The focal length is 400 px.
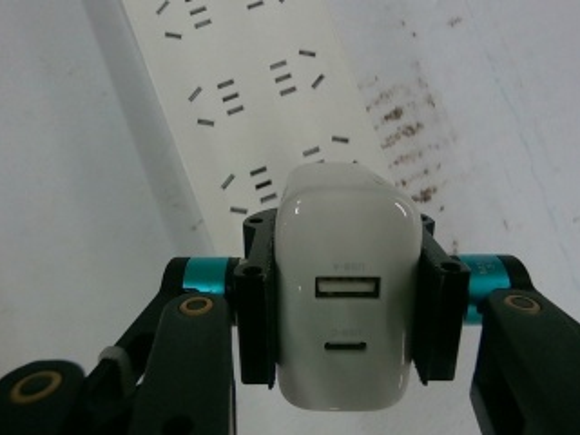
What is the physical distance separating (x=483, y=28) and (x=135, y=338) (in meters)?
0.23

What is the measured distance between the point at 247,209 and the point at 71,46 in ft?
0.42

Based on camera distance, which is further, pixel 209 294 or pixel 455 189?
pixel 455 189

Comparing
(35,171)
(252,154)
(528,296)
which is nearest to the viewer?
(528,296)

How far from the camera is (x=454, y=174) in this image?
20.6 cm

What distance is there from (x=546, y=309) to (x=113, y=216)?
191mm

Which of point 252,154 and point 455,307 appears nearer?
point 455,307

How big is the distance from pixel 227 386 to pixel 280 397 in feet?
0.54

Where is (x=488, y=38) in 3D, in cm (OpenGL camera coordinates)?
(10.6, 9.6, -20.8)

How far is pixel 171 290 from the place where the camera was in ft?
0.27

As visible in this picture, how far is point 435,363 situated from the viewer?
0.268ft

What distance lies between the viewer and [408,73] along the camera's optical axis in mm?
207

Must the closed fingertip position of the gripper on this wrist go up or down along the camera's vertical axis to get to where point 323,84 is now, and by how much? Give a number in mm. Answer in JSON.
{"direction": "up", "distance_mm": 67}

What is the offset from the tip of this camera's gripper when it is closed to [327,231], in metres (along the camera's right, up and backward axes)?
(-0.002, 0.004, 0.032)

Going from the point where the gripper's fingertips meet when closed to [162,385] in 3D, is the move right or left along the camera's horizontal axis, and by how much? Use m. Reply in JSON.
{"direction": "left", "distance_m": 0.027}

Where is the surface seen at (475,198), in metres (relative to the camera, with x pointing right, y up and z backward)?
(0.098, 0.010, -0.206)

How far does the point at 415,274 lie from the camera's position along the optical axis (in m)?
0.09

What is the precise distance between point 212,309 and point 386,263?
3.7 cm

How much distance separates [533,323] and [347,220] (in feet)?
0.12

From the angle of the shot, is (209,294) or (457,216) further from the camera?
(457,216)

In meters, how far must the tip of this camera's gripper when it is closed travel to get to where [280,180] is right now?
0.07

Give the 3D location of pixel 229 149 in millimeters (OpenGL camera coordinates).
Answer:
(-27, 30, -176)

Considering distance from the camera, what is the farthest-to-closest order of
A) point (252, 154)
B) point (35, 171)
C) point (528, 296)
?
point (35, 171) > point (252, 154) > point (528, 296)

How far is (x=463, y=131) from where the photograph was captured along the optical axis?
0.680 ft

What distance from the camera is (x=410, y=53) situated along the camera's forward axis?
207mm

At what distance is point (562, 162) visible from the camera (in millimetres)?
208

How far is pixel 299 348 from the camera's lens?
0.09 metres
